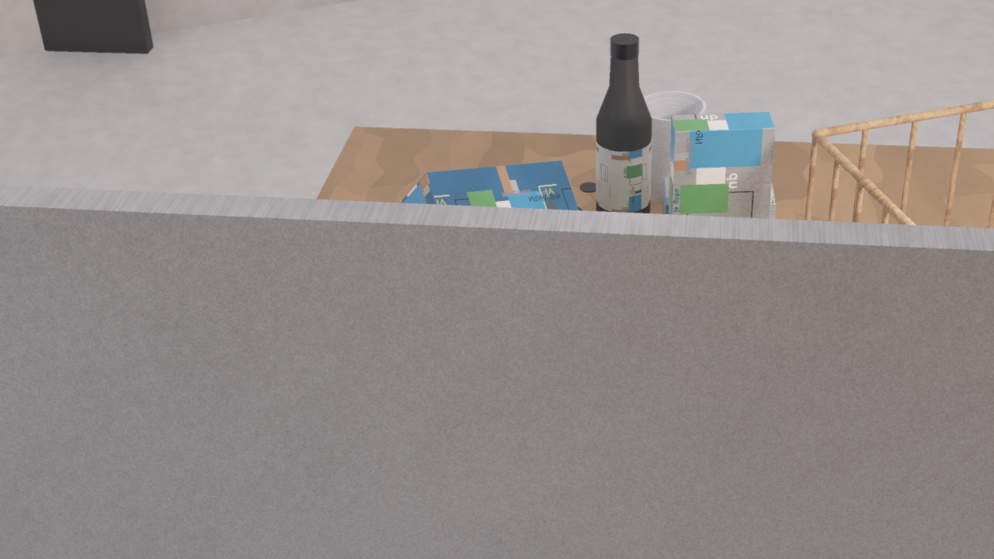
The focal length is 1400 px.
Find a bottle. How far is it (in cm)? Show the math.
Position in the image: (623, 135)
Edges: (596, 123), (651, 123)
Apparent span = 651 − 596 = 55 px
Actual span ≈ 5.9 cm
Depth = focal length × actual span / apparent span = 1400 × 5.9 / 55 = 150.2 cm
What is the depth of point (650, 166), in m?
1.524
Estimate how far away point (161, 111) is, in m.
3.983
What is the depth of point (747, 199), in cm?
140.2
